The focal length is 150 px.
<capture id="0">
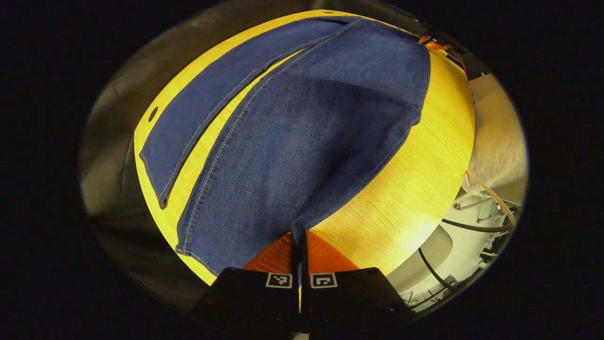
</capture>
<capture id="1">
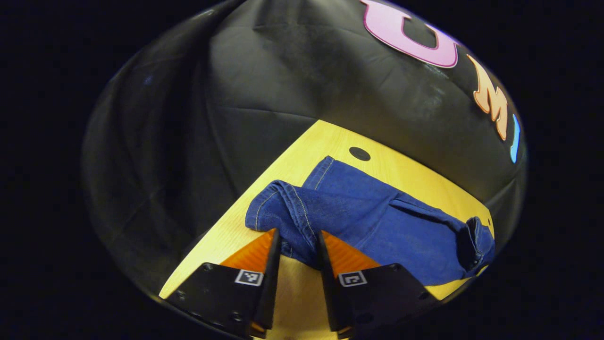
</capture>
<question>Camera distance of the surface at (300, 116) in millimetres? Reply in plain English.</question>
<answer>About 481 mm.</answer>
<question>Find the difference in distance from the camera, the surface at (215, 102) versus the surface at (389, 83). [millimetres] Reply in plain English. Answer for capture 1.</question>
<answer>The surface at (215, 102) sits 180 mm further back.</answer>
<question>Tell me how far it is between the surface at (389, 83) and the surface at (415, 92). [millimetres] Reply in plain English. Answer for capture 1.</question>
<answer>Somewhere around 83 mm.</answer>
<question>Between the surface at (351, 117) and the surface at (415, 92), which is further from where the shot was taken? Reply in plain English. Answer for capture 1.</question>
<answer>That would be the surface at (351, 117).</answer>
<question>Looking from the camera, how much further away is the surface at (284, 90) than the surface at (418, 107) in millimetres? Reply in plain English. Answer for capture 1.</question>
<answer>Looks like 134 mm.</answer>
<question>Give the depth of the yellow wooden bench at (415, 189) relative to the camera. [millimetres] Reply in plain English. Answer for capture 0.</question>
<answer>114 mm, roughly.</answer>
